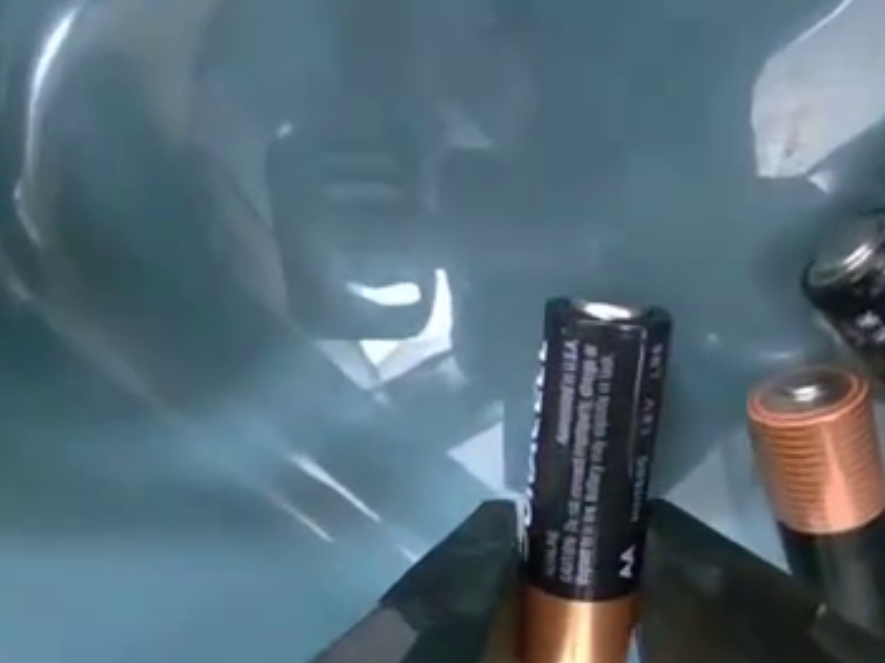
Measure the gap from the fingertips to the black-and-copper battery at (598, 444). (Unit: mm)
My estimate: 26 mm.
